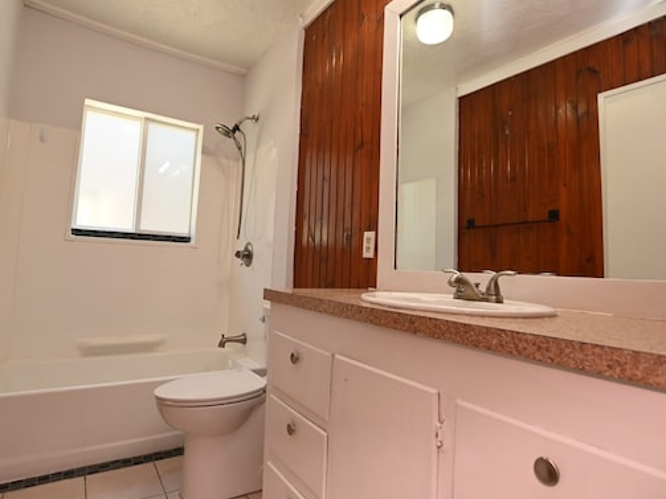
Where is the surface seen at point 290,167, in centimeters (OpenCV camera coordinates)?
(-26, -50, 222)

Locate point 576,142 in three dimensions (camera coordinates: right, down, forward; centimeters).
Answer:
(68, -31, 110)

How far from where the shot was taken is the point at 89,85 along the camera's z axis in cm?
236

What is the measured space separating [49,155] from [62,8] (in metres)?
0.93

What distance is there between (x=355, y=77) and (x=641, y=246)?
4.45ft

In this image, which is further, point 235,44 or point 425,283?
point 235,44

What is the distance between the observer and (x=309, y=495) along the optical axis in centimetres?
101

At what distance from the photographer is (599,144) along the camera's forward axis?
105 cm

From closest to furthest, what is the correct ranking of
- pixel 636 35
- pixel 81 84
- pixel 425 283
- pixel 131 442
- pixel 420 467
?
1. pixel 420 467
2. pixel 636 35
3. pixel 425 283
4. pixel 131 442
5. pixel 81 84

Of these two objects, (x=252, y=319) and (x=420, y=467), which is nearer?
(x=420, y=467)

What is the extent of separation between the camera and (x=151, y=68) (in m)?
2.59

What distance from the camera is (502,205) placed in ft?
4.25

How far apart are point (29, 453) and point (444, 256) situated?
2063mm

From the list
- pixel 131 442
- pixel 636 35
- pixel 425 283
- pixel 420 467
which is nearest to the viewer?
pixel 420 467

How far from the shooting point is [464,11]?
4.74 ft

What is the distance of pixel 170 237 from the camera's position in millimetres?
2723

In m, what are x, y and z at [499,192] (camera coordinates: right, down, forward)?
(0.56, -0.20, 1.31)

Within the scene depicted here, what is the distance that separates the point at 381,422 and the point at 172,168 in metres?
2.57

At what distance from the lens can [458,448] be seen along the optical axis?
66 centimetres

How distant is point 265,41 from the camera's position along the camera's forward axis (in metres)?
2.56

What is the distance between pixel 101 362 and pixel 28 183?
1.20 metres

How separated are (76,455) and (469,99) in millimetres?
2382

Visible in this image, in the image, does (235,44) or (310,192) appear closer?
(310,192)
